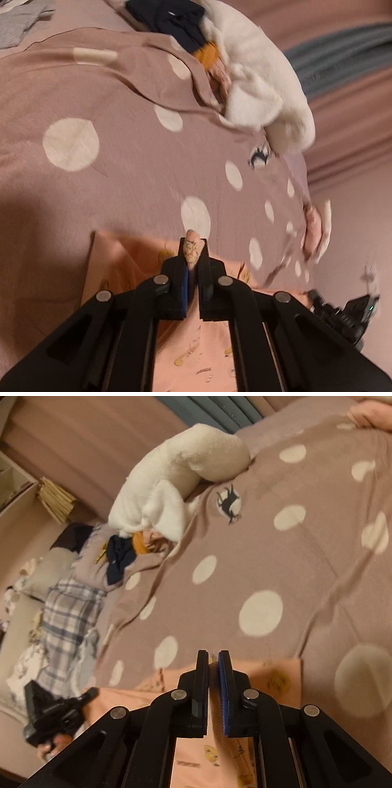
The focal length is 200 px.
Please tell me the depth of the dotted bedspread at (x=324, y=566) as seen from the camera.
I'd estimate 21.3 centimetres.

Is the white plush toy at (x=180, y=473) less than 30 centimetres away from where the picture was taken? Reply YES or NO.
NO

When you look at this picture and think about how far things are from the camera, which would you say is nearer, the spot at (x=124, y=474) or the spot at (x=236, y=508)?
The spot at (x=236, y=508).

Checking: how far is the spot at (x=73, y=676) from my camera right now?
It's 63.5 centimetres away.

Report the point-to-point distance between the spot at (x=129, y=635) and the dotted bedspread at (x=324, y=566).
The distance is about 47.6 centimetres.

